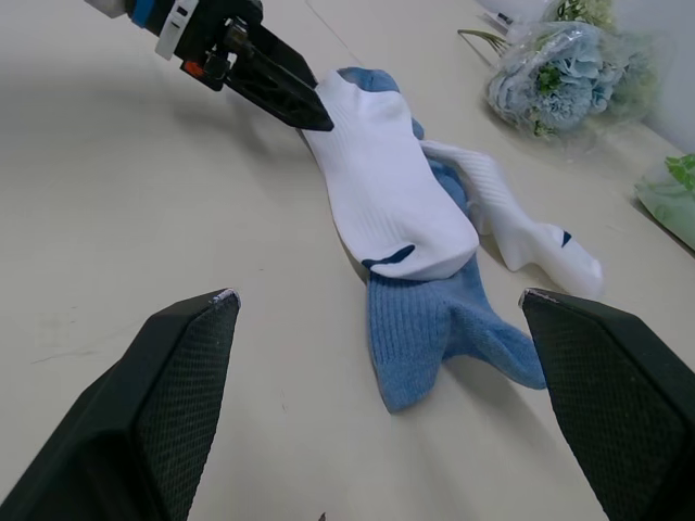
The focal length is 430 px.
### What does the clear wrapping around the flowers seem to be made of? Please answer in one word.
Plastic

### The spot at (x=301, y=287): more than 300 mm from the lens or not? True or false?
false

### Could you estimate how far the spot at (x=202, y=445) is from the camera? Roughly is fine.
80 mm

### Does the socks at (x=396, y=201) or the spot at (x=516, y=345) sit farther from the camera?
the socks at (x=396, y=201)

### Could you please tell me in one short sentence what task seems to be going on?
A robot seems to be handling or sorting socks on a table.

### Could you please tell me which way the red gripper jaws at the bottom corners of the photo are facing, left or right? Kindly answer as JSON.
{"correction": "The gripper jaws at the bottom corners are black, not red.", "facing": "They face inward, toward each other."}

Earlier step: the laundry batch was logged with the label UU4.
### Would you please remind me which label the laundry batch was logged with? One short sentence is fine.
The laundry batch was logged with the label UU4.

